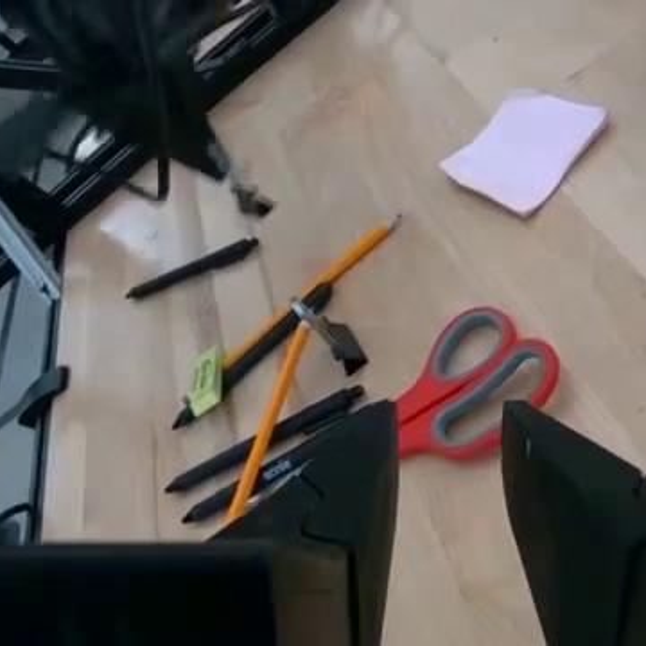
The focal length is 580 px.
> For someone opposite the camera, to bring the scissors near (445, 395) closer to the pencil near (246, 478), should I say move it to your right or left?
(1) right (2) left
1
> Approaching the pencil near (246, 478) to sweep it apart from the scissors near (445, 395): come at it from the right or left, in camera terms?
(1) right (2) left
1
